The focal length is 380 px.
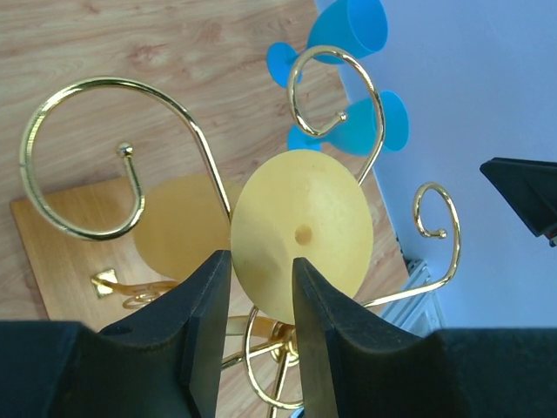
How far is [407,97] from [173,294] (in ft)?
2.311

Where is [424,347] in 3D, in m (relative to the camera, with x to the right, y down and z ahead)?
(0.014, 0.013, 0.036)

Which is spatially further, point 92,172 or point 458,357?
point 92,172

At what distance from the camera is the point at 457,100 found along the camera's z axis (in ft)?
2.132

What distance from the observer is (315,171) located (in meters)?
0.165

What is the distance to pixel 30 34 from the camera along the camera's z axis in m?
0.374

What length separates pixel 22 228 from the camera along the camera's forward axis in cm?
34.3

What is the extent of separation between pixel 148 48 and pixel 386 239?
0.552m

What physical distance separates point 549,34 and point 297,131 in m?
0.370

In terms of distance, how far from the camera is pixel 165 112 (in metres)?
0.468

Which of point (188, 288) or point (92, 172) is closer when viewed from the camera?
point (188, 288)

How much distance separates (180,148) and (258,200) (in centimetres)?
35.8

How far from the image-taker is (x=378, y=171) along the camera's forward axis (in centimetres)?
82.7

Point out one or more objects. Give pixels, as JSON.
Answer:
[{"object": "bowl", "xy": [181, 226]}]

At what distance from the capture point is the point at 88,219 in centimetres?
38.2

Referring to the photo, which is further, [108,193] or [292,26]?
[292,26]

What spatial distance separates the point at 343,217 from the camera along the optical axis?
0.562ft

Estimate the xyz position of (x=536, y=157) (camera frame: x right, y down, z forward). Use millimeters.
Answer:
(408, -82, 611)
